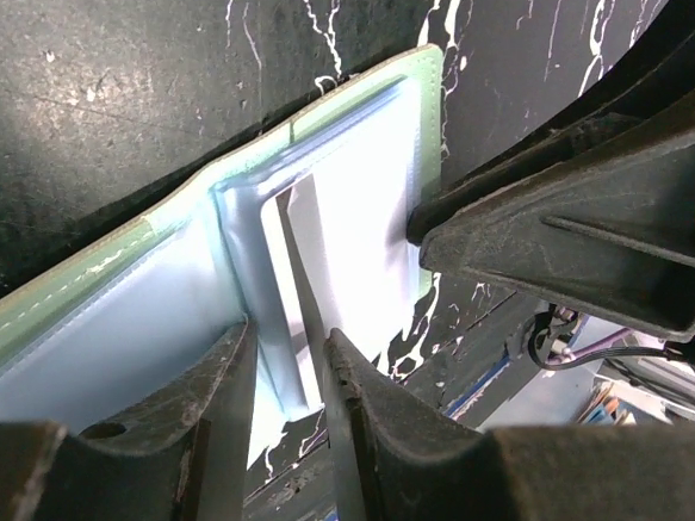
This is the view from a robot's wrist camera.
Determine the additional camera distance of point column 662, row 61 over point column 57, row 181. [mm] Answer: ~67 millimeters
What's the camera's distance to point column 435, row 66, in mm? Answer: ~166 millimeters
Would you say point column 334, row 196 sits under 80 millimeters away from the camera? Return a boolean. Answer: false
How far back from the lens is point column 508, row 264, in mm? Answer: ~157 millimeters
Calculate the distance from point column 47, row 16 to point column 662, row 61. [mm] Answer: ~161 millimeters
